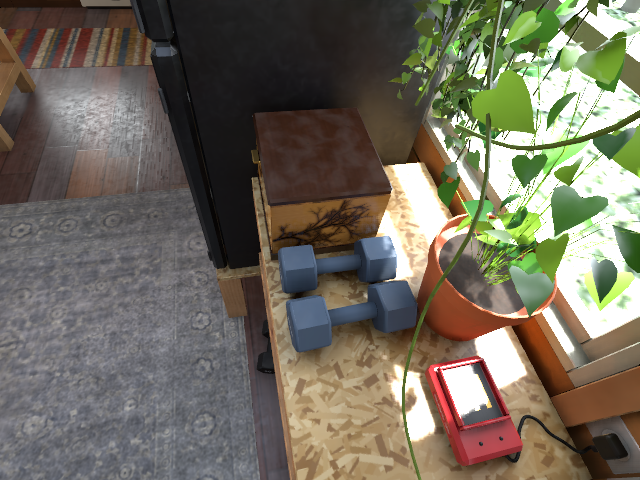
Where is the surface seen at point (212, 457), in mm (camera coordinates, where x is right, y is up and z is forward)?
(-416, -842, 1390)

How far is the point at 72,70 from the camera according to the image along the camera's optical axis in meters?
2.746

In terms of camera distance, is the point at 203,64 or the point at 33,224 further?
the point at 33,224

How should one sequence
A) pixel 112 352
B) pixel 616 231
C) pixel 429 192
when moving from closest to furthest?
pixel 616 231 < pixel 429 192 < pixel 112 352

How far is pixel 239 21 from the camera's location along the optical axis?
0.700 m

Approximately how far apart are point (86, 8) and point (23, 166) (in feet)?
6.828

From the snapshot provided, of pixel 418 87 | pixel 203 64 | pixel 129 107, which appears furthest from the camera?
pixel 129 107

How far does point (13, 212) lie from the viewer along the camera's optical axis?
1955 millimetres

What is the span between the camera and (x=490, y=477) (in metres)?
0.631

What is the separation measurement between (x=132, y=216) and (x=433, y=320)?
182.6 cm

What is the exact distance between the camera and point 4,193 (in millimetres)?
2029

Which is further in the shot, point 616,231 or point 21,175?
point 21,175

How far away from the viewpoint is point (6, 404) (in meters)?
1.432

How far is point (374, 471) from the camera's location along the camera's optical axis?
621mm

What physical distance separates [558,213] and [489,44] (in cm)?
26.0

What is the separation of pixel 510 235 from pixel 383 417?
0.402 m

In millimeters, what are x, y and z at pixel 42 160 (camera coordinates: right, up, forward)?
(-1697, 486, 2196)

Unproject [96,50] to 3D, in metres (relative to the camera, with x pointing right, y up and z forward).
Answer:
(-1.819, 1.542, 2.922)

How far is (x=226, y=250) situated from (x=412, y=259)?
2.343 ft

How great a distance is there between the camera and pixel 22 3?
10.479 ft

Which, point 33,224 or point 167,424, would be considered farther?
point 33,224

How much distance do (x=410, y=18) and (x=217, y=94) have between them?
0.451 m

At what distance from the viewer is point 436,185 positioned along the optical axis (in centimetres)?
107.9
